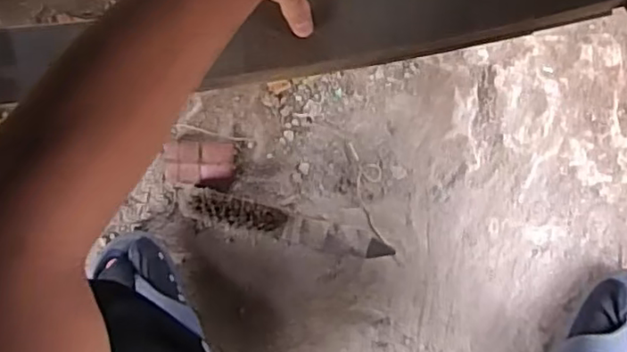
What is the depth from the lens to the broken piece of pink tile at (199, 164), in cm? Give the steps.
Edges: (162, 161), (236, 163)
Actual size across the line of sight ~ 8.7 cm
Size in the image = sqrt((236 - 162)**2 + (163 - 161)**2) = 74 px
Focal length ~ 610 px
Distance from the camera = focal length * actual size / size in the image = 610 * 8.7 / 74 = 71.7 cm
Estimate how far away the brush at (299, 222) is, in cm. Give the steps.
Edges: (178, 199), (395, 251)
Actual size across the line of sight ~ 24.5 cm
Size in the image = sqrt((395 - 178)**2 + (251 - 199)**2) = 223 px
Distance from the camera = focal length * actual size / size in the image = 610 * 24.5 / 223 = 67.0 cm
